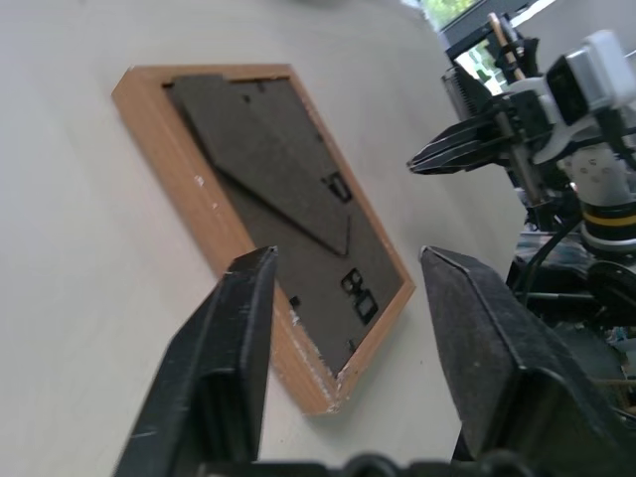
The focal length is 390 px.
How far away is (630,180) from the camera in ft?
1.133

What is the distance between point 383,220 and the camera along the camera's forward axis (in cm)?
31.5

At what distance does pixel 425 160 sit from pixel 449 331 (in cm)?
21.5

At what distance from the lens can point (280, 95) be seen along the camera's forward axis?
24.7 centimetres

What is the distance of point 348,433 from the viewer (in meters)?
0.211

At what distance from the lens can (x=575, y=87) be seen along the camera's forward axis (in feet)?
0.801

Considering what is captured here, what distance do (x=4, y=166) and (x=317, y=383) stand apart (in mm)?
153

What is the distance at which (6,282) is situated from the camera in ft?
0.435

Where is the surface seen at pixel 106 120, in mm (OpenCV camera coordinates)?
(-99, -56, 183)

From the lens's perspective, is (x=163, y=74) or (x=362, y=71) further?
(x=362, y=71)

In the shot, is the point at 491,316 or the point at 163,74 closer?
the point at 491,316

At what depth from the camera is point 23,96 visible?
16.0 centimetres

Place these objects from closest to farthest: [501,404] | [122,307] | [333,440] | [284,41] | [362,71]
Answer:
[501,404], [122,307], [333,440], [284,41], [362,71]

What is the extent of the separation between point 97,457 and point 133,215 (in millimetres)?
96

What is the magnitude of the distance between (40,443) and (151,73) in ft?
0.494

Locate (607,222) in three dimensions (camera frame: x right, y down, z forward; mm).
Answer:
(287, -18, 384)

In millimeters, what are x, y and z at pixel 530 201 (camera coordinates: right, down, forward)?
(153, -28, 281)

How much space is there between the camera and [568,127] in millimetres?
262

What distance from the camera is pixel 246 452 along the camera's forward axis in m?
0.068

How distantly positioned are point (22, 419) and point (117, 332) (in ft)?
0.128

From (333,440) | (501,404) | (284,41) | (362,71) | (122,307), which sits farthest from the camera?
(362,71)
